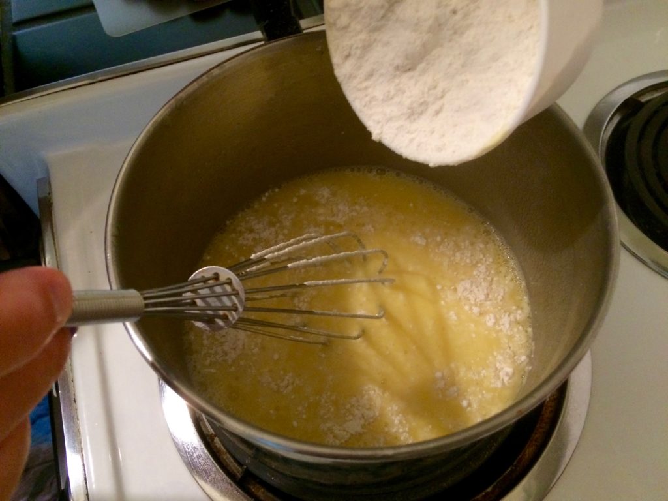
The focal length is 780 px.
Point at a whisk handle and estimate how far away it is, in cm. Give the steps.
Pixel: (106, 306)
Edge pixels: (72, 310), (143, 303)
Apparent size = sqrt((143 - 72)^2 + (310 - 303)^2) = 71 px
Real size ≈ 2.6 cm
Distance = focal length * real size / apparent size = 780 * 2.6 / 71 = 28.6 cm
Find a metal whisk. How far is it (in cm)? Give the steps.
Pixel: (231, 293)
Edge pixels: (72, 314), (392, 280)
Apparent size = sqrt((392 - 72)^2 + (314 - 280)^2) = 322 px
Real size ≈ 15.3 cm
Distance = focal length * real size / apparent size = 780 * 15.3 / 322 = 37.1 cm
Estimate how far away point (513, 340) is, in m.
0.48
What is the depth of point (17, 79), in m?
0.50
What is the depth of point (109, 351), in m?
0.43
